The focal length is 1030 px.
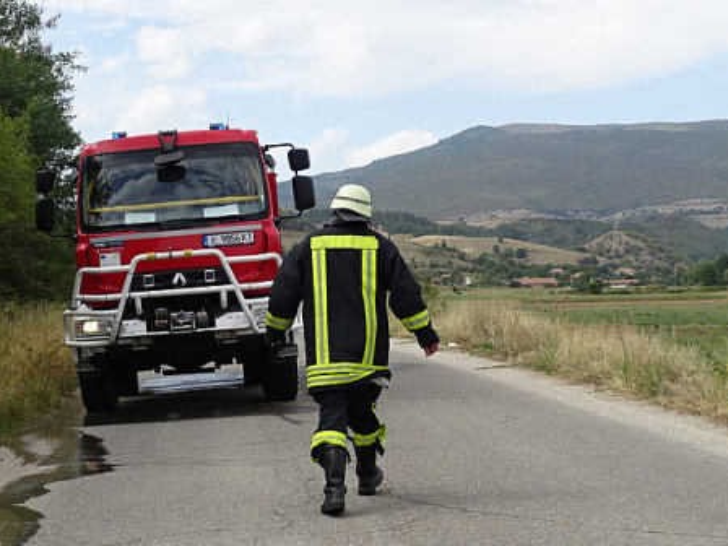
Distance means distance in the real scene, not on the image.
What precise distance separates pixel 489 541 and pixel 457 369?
10286mm

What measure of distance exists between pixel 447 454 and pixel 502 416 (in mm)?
2134

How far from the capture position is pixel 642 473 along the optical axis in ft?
22.4

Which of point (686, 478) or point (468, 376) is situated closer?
point (686, 478)

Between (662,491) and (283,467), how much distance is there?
2.66 metres

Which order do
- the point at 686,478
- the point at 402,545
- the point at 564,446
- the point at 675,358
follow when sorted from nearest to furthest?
1. the point at 402,545
2. the point at 686,478
3. the point at 564,446
4. the point at 675,358

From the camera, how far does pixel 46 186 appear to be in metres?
10.7

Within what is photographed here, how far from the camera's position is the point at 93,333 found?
403 inches

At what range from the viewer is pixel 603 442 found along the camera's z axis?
26.7 feet

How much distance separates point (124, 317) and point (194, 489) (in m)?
3.87

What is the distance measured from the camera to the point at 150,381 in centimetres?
1665

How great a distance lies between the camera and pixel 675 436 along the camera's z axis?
8450mm

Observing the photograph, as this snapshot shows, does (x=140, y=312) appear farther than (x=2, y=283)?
No

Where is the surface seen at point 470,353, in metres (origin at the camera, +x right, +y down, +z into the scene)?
(1.93, 1.46, 18.70)

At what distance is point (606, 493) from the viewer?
6.20 m

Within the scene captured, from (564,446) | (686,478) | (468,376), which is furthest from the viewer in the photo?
(468,376)

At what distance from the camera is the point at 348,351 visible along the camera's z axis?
600cm

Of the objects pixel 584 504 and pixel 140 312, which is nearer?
pixel 584 504

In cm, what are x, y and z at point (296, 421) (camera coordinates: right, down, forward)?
(-65, 143, 993)

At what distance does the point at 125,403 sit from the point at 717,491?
837 cm

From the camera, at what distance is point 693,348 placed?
12.2 metres

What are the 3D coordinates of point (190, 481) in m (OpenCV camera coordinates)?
(-1.18, 1.42, 7.02)

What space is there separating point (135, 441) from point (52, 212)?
10.2 ft
